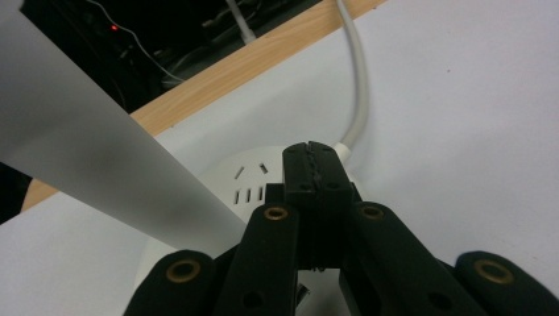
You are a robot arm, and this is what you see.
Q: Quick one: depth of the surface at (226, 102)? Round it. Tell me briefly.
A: It's roughly 24 centimeters from the lens.
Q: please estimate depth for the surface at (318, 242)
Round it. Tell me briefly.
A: It's about 7 centimeters away.
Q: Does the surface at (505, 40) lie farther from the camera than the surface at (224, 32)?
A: no
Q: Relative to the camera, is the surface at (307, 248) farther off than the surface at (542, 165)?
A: no
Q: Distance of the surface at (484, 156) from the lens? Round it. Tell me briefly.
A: It's about 14 centimeters away.
